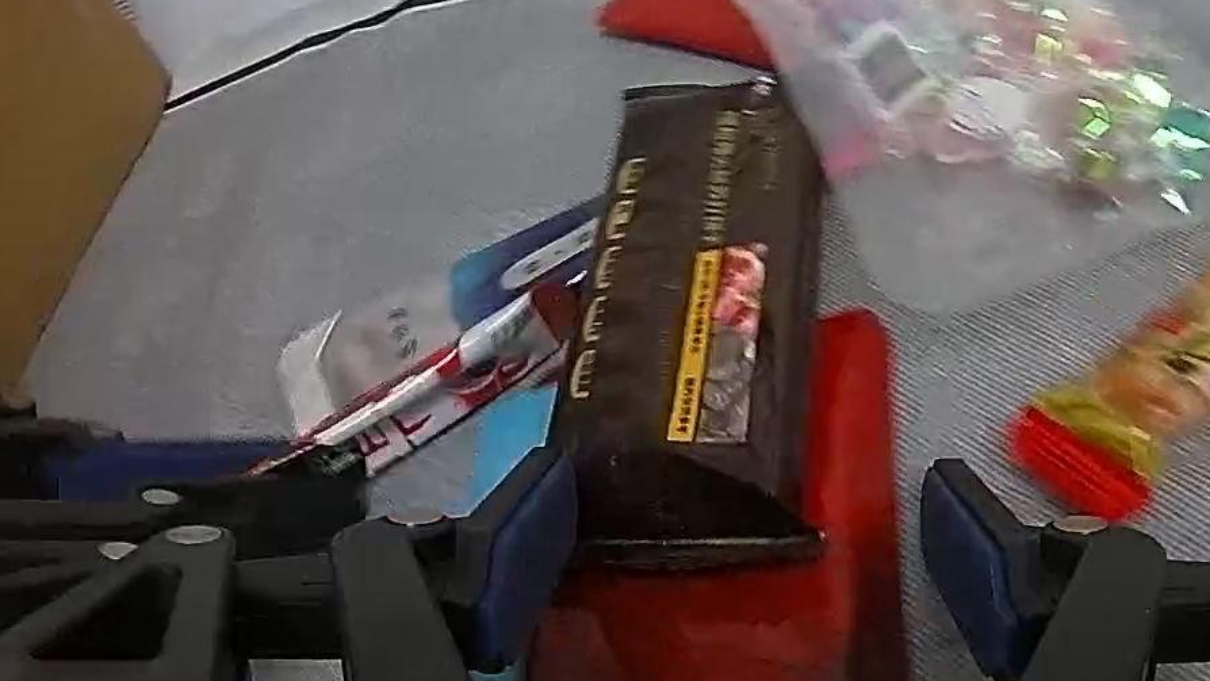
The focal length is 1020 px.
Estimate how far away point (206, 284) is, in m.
0.27
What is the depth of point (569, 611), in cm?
15.1
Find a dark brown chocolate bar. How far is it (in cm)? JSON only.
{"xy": [684, 390], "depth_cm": 14.6}
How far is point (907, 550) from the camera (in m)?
0.16
